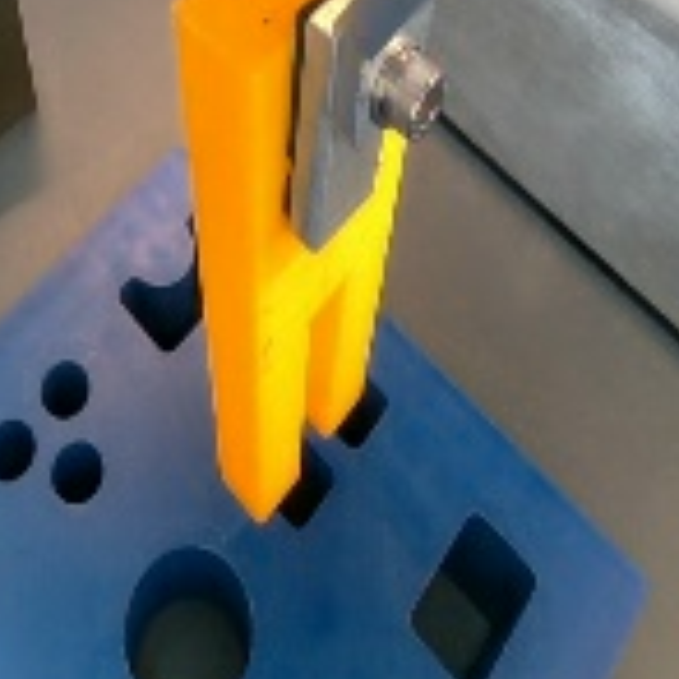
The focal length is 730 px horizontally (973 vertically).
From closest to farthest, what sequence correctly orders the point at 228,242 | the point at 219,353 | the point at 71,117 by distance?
1. the point at 228,242
2. the point at 219,353
3. the point at 71,117

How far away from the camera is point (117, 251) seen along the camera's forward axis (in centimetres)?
29.3

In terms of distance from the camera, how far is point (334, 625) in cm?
25.1

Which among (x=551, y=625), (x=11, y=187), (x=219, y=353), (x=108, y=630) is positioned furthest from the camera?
(x=11, y=187)

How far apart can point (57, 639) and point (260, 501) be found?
77mm

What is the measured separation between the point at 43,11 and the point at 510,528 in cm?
33.6

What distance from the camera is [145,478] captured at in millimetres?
258

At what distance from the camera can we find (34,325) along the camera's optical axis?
27.3 cm

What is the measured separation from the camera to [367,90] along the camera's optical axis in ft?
0.385

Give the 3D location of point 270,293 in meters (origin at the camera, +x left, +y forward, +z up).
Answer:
(0.015, 0.158, 0.008)

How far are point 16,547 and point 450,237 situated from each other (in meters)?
0.243

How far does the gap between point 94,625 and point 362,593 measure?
0.092 m

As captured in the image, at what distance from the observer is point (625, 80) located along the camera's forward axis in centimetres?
38.3

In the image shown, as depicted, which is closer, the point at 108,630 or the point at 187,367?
the point at 108,630

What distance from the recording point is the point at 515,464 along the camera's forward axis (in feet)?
0.940

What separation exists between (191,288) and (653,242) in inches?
9.09

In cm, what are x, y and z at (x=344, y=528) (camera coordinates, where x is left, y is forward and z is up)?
(-0.1, 26.5, -5.1)

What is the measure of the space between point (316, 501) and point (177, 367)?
0.067m

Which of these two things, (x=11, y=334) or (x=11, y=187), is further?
(x=11, y=187)

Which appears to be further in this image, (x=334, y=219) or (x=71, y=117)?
(x=71, y=117)

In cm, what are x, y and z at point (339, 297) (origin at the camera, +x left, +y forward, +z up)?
(0.1, 19.7, 0.8)

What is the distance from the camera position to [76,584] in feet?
0.784

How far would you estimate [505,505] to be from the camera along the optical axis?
10.98 inches
